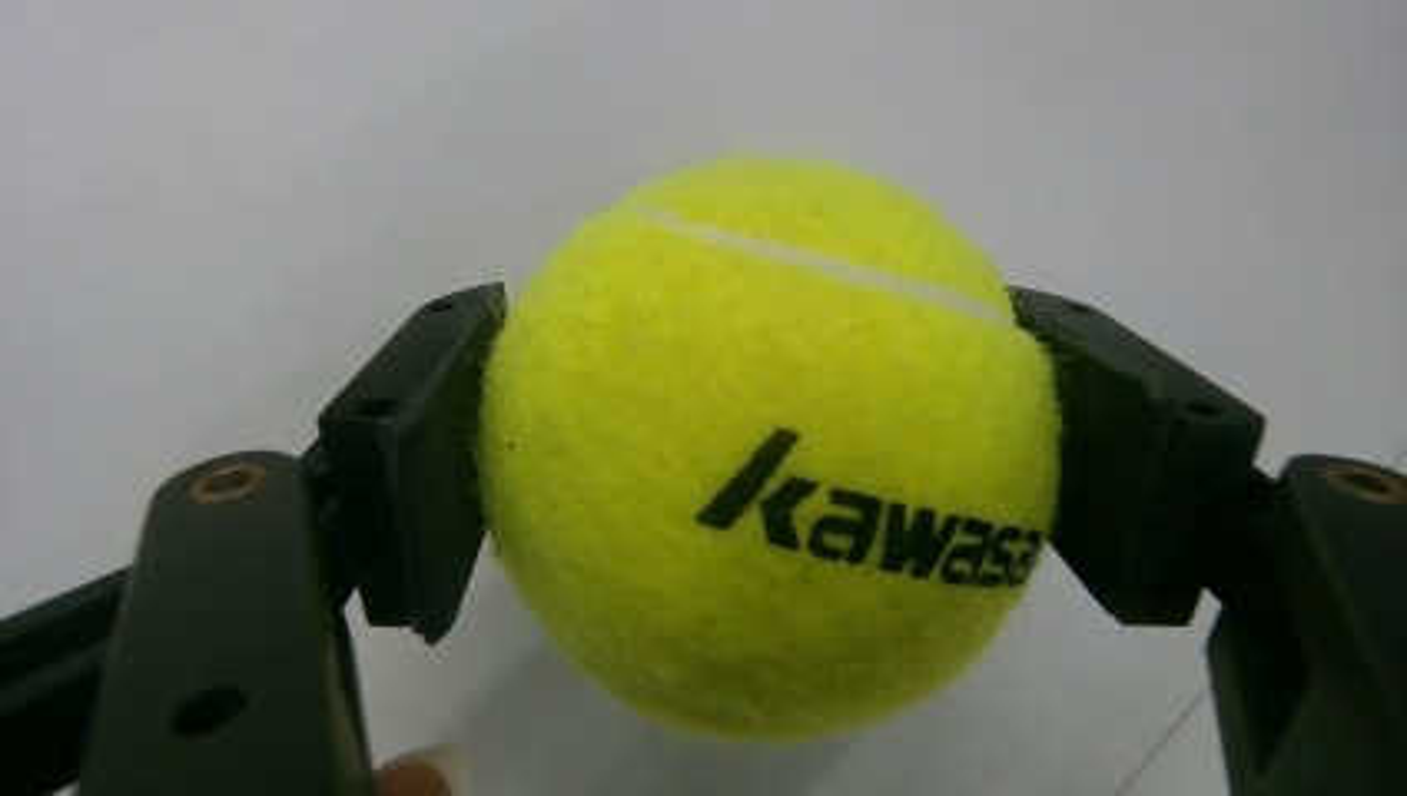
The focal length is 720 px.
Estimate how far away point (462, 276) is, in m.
0.150
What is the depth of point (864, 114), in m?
0.168
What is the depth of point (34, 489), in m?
0.132
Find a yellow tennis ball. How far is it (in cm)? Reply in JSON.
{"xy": [768, 439], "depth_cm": 6.9}
